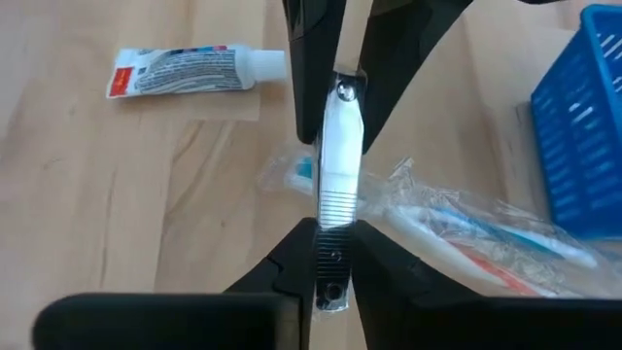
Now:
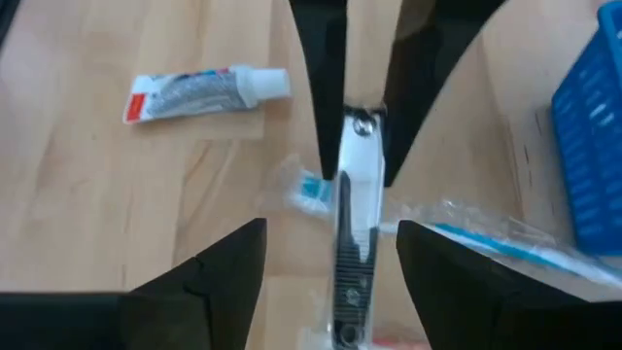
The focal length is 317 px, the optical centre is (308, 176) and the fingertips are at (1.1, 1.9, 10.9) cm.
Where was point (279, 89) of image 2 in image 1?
[277, 72]
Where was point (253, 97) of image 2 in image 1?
[250, 78]
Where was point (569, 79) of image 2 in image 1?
[548, 76]
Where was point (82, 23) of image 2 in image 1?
out of view
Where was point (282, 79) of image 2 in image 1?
[281, 61]
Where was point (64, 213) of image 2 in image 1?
[34, 194]
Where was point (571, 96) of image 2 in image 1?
[551, 92]
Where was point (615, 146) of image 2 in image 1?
[591, 138]
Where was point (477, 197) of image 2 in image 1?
[466, 181]
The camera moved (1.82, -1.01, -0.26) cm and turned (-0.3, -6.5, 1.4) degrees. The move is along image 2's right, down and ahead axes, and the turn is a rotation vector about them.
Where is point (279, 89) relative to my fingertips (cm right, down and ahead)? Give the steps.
In image 1: (277, 72)
Lens distortion: small
With the camera's turn undone = (277, 72) rotated by (0.3, 6.5, -1.4) degrees = (310, 71)
Parallax in x = 310 - 279 = 31 px
Pixels from centre = 310 - 308 = 2 px
Depth = (focal length · move right - pixels from centre · move ahead) / parallax = (317 · 1.82 - 2 · (-0.26)) / 31 = (576.94 - (-0.52)) / 31 = 577.46 / 31 = 18.6 cm
Right of the camera = (x - centre x) · depth / focal length = (279 - 308) · 18.6 / 317 = -1.7 cm
Down from the camera = (y - centre y) · depth / focal length = (89 - 176) · 18.6 / 317 = -5.1 cm
Offset = (right, down, depth) - fingertips = (-1.7, -5.1, 18.6) - (1.1, 1.9, 10.9) = (-2.8, -7.0, 7.7) cm
Between the fingers? no
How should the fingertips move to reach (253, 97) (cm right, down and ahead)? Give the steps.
In image 1: (250, 78)
Lens distortion: small
With the camera's turn undone = (250, 78) rotated by (0.3, 6.5, -1.4) degrees = (284, 79)
Parallax in x = 284 - 253 = 31 px
Pixels from centre = 284 - 308 = -24 px
Depth = (focal length · move right - pixels from centre · move ahead) / parallax = (317 · 1.82 - (-24) · (-0.26)) / 31 = (576.94 - 6.24) / 31 = 570.7 / 31 = 18.4 cm
Right of the camera = (x - centre x) · depth / focal length = (253 - 308) · 18.4 / 317 = -3.2 cm
Down from the camera = (y - centre y) · depth / focal length = (97 - 176) · 18.4 / 317 = -4.6 cm
Offset = (right, down, depth) - fingertips = (-3.2, -4.6, 18.4) - (1.1, 1.9, 10.9) = (-4.3, -6.5, 7.5) cm
Between the fingers? no
